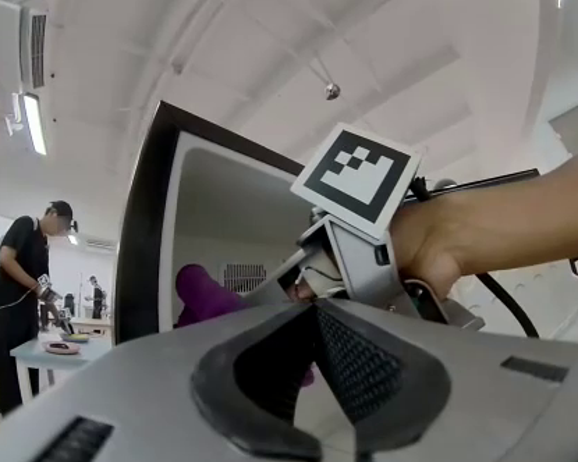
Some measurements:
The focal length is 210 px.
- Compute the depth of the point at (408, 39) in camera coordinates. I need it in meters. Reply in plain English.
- The depth of the point at (408, 39) is 1.728 m.
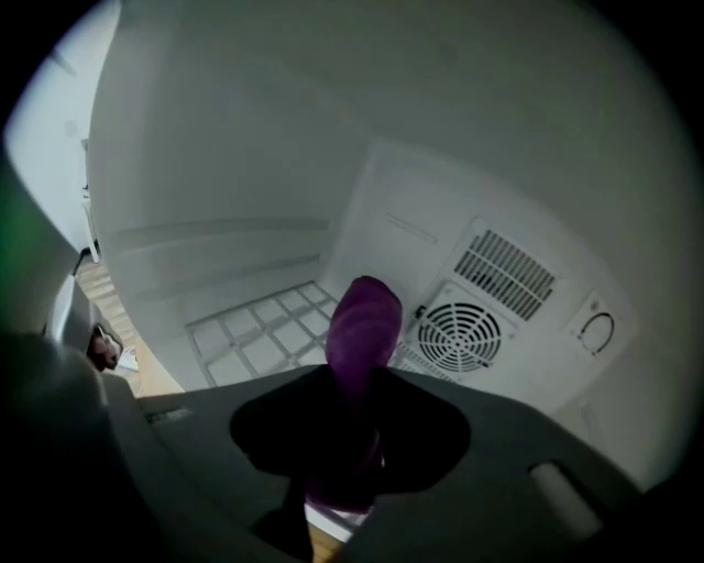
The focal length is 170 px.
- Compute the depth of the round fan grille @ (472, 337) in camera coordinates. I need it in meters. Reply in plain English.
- The depth of the round fan grille @ (472, 337) is 0.128 m.
